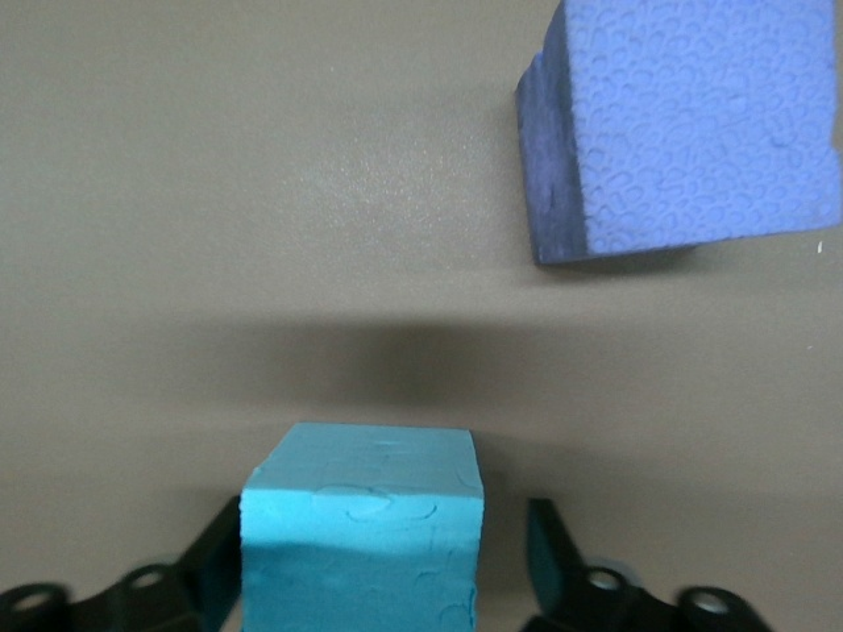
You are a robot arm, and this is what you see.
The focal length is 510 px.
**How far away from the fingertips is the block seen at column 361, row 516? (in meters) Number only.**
0.044

